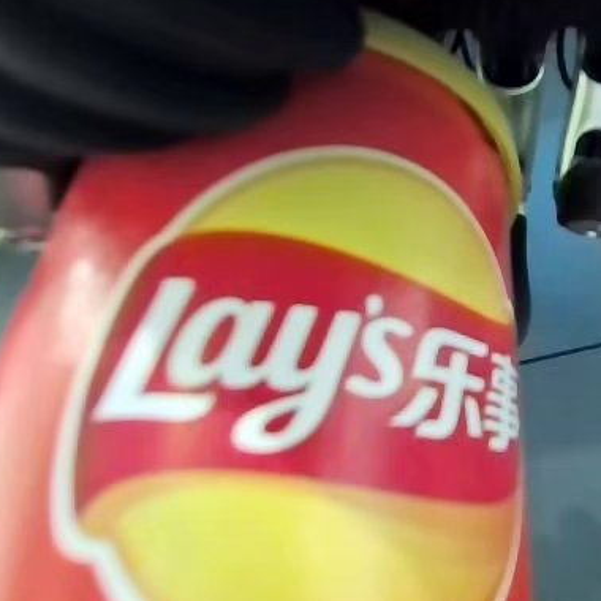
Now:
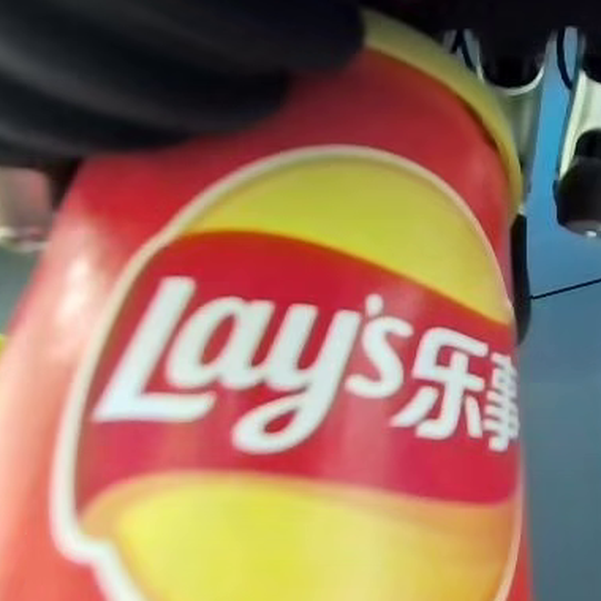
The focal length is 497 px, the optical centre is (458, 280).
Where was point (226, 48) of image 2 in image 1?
on the gripper
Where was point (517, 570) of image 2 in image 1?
on the gripper
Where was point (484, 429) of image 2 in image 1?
on the gripper
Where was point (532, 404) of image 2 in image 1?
hidden
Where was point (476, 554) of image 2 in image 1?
on the gripper
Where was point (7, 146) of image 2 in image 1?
on the gripper
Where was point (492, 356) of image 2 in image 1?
on the gripper
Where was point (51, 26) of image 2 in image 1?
on the gripper
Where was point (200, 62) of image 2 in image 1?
on the gripper
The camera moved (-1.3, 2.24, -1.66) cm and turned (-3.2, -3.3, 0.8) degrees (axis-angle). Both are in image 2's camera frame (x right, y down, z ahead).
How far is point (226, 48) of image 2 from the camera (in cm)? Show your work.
In image 1: it moves with the camera, so can't triangulate
Depth by eye ~ 5.0 cm
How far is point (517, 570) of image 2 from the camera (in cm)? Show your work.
In image 1: it moves with the camera, so can't triangulate
Depth by eye ~ 6.1 cm
